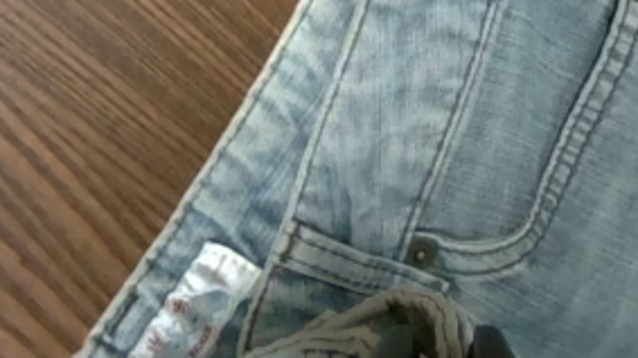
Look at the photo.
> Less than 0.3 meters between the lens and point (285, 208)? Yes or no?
Yes.
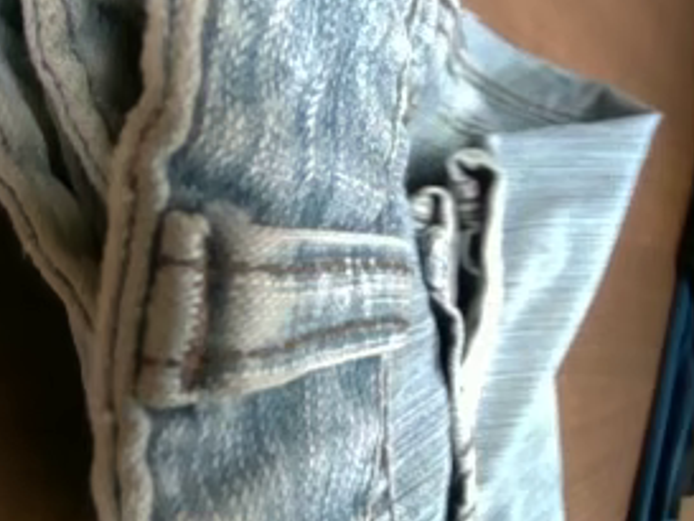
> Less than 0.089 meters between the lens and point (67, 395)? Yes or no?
No.
